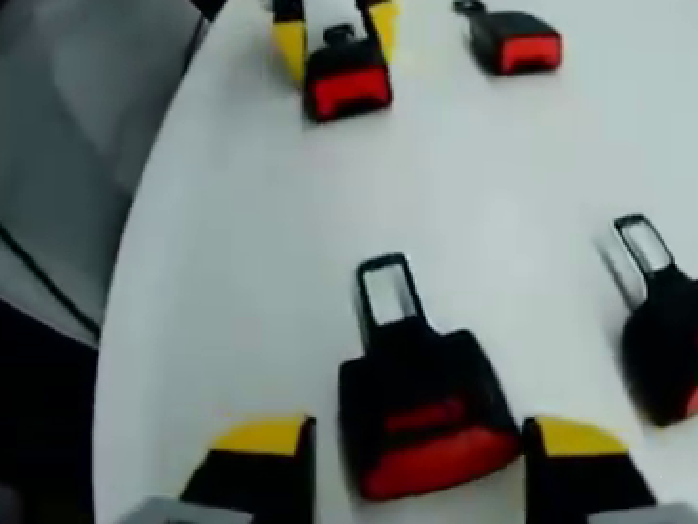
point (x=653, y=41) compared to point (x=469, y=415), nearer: Point (x=469, y=415).
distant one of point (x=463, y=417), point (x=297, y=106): Point (x=297, y=106).
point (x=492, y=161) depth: 193 mm.
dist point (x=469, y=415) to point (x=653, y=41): 364 mm.
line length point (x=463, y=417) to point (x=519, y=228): 97 mm.
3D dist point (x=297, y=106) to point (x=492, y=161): 137 mm.
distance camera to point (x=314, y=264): 179 mm.
